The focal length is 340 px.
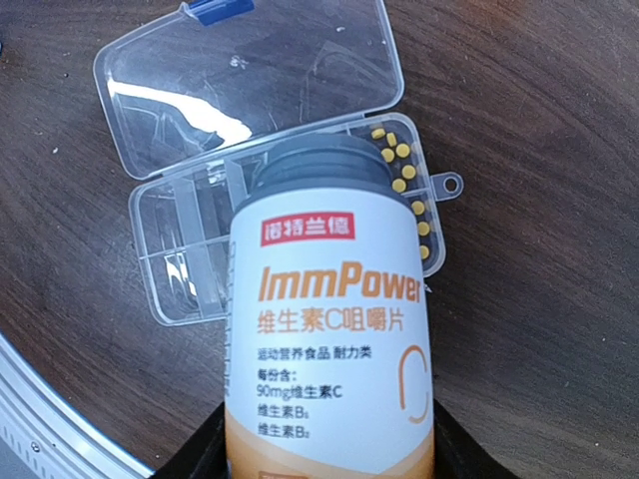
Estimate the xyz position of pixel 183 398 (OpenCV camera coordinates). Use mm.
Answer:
(-75, 86, 155)

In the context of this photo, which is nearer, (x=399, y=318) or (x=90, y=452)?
(x=399, y=318)

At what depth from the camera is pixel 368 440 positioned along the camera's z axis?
0.054m

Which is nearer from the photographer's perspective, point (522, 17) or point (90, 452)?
point (522, 17)

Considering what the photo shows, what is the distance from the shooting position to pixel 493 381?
13.8cm

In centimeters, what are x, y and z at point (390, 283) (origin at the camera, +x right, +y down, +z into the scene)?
(1.3, 0.9, 6.7)

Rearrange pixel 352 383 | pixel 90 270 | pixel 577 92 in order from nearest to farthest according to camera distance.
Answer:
pixel 352 383, pixel 577 92, pixel 90 270

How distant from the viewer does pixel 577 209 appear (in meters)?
0.131

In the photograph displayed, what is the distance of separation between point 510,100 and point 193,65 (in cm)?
15.6

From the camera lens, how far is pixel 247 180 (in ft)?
0.441

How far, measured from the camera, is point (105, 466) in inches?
6.49

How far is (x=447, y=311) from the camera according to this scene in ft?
0.459

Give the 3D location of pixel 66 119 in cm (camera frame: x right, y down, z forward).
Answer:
(-15.9, -7.3, 15.8)

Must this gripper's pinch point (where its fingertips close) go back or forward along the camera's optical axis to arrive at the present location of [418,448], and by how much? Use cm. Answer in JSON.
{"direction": "back", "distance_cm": 3.4}

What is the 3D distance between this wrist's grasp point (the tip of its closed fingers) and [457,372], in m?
0.077

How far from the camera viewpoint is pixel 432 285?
0.460 feet

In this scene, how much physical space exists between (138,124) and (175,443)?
178 millimetres

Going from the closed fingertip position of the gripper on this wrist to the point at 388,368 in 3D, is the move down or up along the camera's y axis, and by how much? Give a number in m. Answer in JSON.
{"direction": "up", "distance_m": 0.030}

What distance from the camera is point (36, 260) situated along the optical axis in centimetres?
16.4

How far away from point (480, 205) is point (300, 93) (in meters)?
0.094

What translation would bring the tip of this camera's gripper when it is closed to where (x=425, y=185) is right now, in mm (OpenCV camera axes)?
(38, -75, 36)

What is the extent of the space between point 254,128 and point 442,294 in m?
0.112

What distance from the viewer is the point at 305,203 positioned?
0.230 ft

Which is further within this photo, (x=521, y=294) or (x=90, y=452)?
(x=90, y=452)

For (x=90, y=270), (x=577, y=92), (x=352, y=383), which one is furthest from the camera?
(x=90, y=270)

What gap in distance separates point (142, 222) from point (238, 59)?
0.089 metres

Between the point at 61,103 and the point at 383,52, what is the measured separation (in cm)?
19.6
